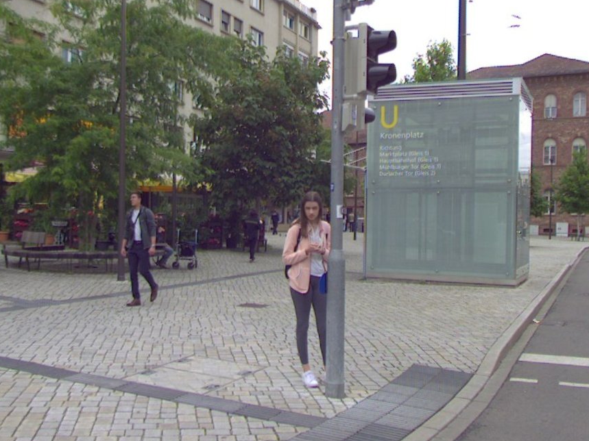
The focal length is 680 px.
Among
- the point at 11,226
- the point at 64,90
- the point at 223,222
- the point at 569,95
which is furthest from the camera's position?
the point at 569,95

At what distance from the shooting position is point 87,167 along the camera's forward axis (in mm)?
15518

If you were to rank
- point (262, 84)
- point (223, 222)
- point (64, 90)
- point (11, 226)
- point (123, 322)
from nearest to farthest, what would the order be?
point (123, 322) < point (64, 90) < point (262, 84) < point (11, 226) < point (223, 222)

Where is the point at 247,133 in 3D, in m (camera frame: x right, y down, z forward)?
(-1.67, -3.00, 24.19)

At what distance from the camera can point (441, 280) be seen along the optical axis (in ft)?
51.0

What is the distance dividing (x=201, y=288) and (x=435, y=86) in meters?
6.85

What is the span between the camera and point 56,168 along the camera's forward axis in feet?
49.5

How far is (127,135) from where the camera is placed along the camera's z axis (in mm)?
15009

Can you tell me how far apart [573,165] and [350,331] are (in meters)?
56.1

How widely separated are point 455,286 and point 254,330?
7.31 meters

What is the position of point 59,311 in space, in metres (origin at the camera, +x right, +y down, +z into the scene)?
(-3.44, 1.28, 9.77)

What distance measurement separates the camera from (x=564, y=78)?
7296cm

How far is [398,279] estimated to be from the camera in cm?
1586

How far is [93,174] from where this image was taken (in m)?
16.7

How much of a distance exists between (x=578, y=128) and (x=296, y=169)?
186 ft

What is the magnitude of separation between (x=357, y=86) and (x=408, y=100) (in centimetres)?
1022

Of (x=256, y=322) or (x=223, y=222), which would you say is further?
(x=223, y=222)

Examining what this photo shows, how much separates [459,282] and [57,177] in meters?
9.16

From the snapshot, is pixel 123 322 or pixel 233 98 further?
pixel 233 98

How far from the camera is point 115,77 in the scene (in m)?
15.3

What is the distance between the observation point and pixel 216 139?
27.3 m

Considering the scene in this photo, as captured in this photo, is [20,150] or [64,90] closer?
[20,150]

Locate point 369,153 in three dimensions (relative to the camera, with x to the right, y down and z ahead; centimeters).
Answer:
(174, -151, 1617)
